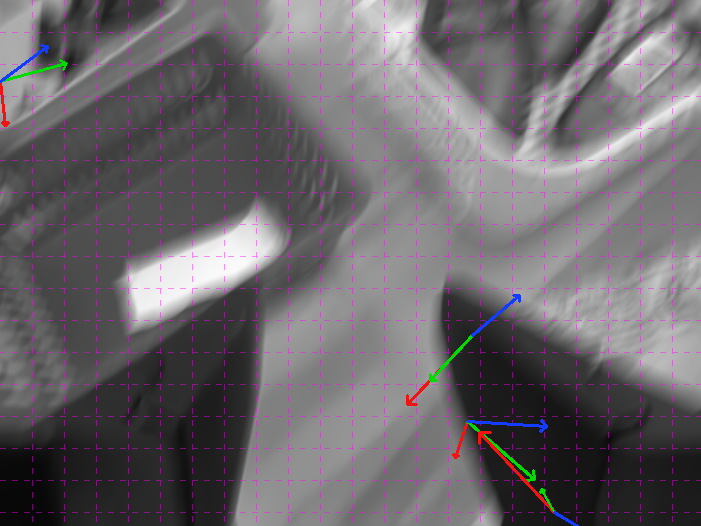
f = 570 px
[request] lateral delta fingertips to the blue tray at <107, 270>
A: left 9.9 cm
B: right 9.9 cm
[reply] A: left 9.9 cm
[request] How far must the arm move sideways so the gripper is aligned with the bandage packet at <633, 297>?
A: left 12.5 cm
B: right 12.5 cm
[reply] B: right 12.5 cm
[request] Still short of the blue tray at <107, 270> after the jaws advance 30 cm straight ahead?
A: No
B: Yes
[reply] A: No
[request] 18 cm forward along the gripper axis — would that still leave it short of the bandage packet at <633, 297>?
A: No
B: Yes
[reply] A: No
